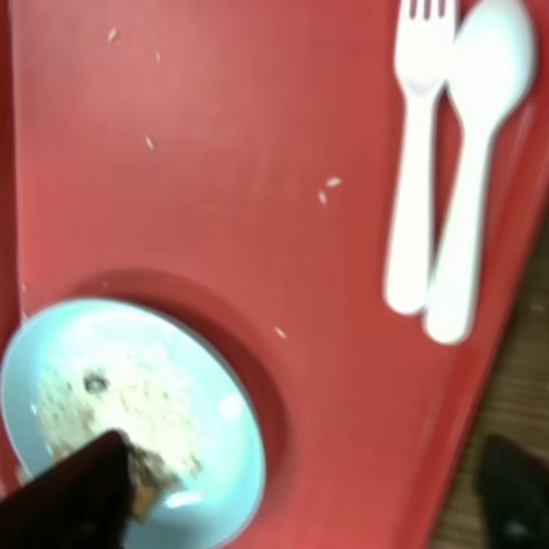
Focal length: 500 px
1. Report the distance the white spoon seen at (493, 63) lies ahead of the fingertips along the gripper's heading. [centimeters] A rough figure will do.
15
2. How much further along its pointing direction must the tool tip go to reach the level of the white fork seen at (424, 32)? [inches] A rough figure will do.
6
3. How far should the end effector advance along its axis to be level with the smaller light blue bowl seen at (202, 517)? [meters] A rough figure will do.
0.16
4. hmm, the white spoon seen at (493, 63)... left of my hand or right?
right
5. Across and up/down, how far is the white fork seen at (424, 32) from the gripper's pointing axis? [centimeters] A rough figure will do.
right: 5, then up: 8
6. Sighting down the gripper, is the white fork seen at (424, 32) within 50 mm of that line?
No
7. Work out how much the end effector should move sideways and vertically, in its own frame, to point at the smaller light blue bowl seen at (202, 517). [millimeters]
left: 68, then down: 212
